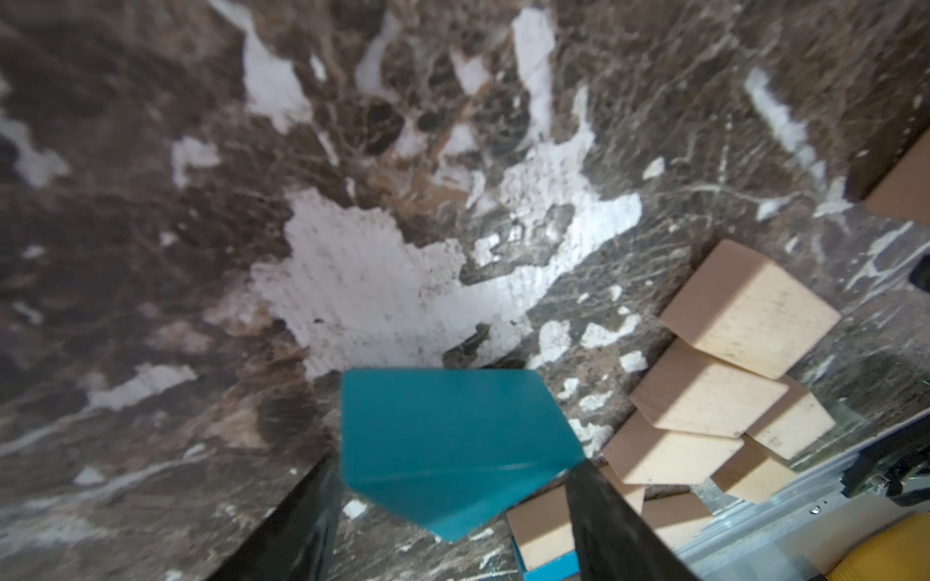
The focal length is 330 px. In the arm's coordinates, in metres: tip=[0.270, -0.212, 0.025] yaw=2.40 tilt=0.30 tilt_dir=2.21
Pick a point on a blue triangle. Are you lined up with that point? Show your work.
Blue triangle: at (448, 433)
Spot straight below the gripper: (455, 474)
Gap right in the image ≈ -0.003 m
Gap up in the image ≈ 0.028 m
Image right, in the arm's axes = (cos(yaw), sin(yaw)) = (cos(2.40), sin(2.40)) = (-0.737, 0.675)
Image up, in the arm's axes = (-sin(yaw), cos(yaw)) = (-0.675, -0.737)
Move = gap right × image right + gap up × image up = -0.003 × (-0.737, 0.675) + 0.028 × (-0.675, -0.737) = (-0.017, -0.023) m
Target = tip + move = (0.270, -0.212) + (-0.017, -0.023) = (0.253, -0.235) m
Distance to move = √((-0.017)² + (-0.023)²) = 0.029 m
Lined up (within 0.02 m)? 0.029 ≥ 0.02, so no
